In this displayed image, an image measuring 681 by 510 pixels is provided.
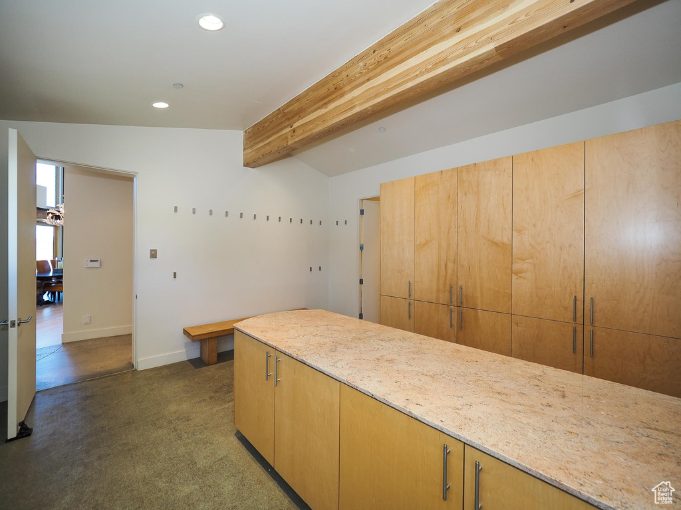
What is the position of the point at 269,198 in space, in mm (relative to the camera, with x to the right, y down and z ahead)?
(-1109, -872, 4727)

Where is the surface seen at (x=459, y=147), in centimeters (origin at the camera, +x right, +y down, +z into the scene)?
(142, -130, 365)

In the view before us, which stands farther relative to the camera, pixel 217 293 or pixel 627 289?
pixel 217 293

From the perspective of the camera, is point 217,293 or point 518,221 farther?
point 217,293

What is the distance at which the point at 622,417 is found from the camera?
3.32 feet

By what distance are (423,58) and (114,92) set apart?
101 inches

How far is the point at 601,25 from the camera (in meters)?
1.96

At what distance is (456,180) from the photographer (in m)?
3.06

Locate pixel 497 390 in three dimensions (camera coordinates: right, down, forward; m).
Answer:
(0.62, 0.54, 1.21)

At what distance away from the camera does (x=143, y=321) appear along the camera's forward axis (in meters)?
3.62

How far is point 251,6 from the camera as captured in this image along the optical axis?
5.74ft

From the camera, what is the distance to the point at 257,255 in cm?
461

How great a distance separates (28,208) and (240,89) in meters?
2.04

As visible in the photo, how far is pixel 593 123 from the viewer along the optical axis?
106 inches

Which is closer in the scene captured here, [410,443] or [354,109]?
[410,443]

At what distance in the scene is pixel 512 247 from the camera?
2.65m

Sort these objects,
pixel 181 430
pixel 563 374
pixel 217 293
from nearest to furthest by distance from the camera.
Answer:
pixel 563 374
pixel 181 430
pixel 217 293

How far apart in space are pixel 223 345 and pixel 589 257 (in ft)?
14.1

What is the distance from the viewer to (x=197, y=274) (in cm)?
404

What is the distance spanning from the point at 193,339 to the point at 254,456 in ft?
6.36

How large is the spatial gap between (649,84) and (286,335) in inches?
131

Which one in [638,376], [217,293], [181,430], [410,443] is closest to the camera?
[410,443]

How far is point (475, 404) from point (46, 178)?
47.2 feet
